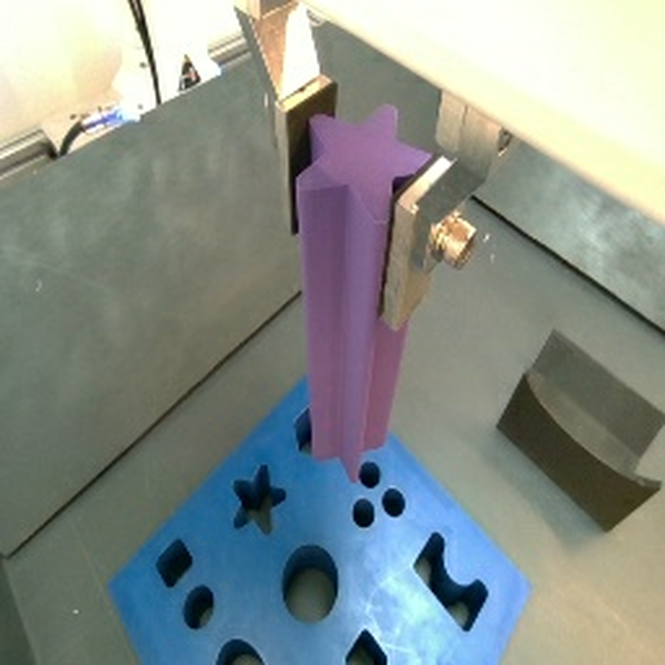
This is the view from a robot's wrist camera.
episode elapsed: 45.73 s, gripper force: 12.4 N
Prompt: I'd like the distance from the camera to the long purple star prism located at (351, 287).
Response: 150 mm

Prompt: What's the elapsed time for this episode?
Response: The episode elapsed time is 45.73 s.

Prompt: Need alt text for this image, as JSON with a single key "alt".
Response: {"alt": "Robot gripper holding a purple star prism above a blue board with shaped holes"}

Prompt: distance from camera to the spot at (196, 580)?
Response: 306 mm

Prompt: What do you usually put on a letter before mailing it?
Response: A postage stamp

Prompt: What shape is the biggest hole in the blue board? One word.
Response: Circle

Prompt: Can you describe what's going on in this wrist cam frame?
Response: A gripper with metal fingers is holding a long purple prism with a star-shaped end upright over a blue board with variously shaped cutouts. A dark block with a curved face sits on the grey surface to the right. Grey panels surround the work area, with a bright background at the top left.

